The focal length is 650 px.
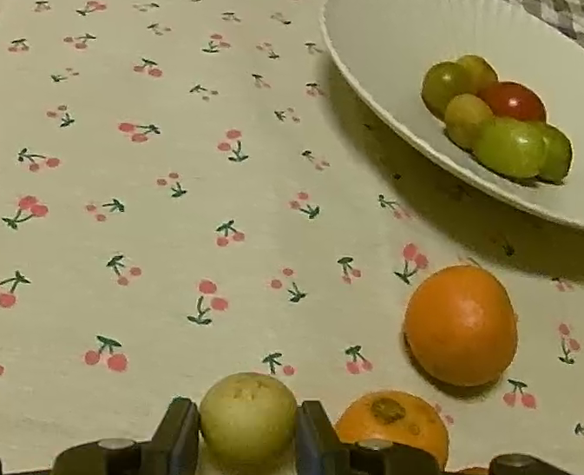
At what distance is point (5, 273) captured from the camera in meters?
0.207

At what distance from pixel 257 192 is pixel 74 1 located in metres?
0.173

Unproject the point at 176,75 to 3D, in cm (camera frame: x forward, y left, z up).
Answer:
(30.2, 5.5, 7.8)

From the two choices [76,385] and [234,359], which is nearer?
[76,385]

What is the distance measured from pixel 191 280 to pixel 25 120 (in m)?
0.107

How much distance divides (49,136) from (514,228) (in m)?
0.215

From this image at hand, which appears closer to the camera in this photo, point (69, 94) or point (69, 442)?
point (69, 442)

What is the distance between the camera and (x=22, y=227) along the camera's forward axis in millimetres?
222

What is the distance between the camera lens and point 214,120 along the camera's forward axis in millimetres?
283

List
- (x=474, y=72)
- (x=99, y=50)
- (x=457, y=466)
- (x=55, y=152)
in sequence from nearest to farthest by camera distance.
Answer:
(x=457, y=466) < (x=55, y=152) < (x=99, y=50) < (x=474, y=72)

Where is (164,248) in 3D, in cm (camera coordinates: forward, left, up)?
(23.3, 4.6, -0.4)

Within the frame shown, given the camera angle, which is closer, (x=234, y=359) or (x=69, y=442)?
(x=69, y=442)

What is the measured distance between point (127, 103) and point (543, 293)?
0.204 meters

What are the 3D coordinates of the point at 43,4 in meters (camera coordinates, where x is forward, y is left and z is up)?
(0.323, 0.135, 0.130)

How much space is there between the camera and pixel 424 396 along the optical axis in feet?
0.721

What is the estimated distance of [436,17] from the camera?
37.2cm

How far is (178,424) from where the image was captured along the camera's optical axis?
139 mm

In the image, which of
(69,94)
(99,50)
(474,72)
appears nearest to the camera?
(69,94)

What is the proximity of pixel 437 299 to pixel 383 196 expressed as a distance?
0.076 m

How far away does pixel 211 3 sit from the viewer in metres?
0.356

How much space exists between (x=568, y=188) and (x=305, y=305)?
0.529 ft

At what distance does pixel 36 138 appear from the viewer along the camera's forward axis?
25.3cm

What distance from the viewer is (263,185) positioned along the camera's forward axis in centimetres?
26.2
